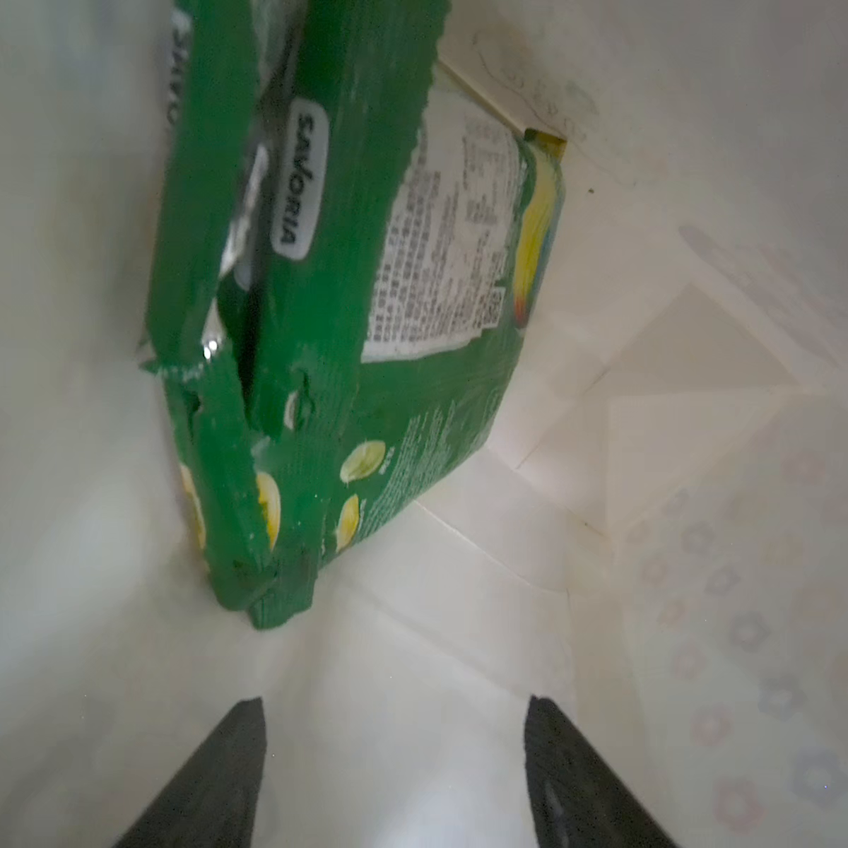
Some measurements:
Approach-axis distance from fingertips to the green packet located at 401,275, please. Looks like 62 millimetres.
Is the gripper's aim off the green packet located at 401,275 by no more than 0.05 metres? No
